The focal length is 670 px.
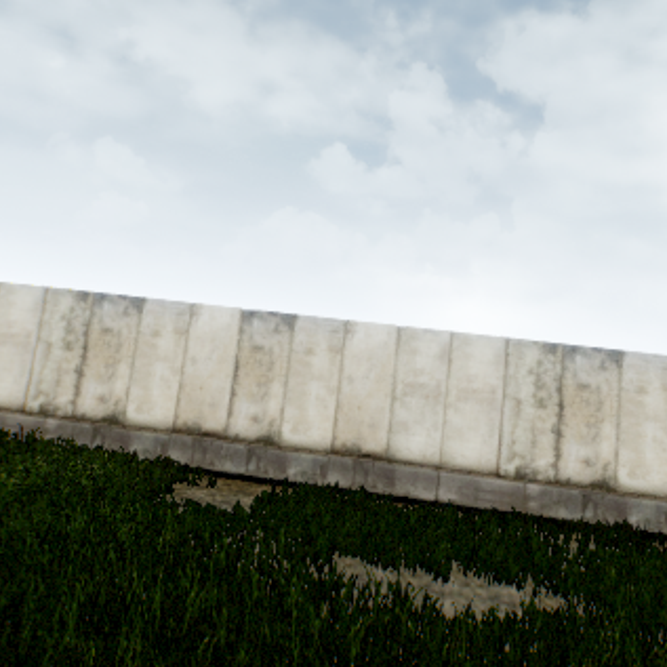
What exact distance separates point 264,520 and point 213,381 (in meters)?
4.52

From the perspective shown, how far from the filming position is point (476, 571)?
11.0 m

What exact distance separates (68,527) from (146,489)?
3368mm

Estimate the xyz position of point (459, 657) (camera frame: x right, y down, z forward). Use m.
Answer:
(1.36, 3.32, 7.61)

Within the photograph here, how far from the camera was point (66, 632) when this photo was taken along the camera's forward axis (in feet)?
23.8

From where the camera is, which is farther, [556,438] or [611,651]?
[556,438]

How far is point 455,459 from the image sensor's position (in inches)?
596

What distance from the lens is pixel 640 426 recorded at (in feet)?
47.5

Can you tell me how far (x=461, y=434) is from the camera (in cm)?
1512

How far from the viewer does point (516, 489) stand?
48.8 feet

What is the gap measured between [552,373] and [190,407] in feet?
26.9

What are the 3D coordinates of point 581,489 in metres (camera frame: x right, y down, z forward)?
(5.31, 3.22, 14.66)

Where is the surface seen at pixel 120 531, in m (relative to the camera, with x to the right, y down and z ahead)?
(-2.90, 2.66, 10.14)

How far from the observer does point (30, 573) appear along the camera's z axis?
26.5 feet

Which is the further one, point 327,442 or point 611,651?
point 327,442

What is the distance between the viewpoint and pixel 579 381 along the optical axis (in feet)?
48.2

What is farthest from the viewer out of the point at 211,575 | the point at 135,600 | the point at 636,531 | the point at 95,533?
the point at 636,531

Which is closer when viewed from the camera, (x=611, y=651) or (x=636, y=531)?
(x=611, y=651)

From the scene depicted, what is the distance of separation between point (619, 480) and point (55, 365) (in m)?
13.0

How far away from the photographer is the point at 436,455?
15.2 meters

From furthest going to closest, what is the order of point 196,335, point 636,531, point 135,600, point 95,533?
point 196,335, point 636,531, point 95,533, point 135,600

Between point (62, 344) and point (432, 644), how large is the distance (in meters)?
12.1

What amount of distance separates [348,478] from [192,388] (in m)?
4.11
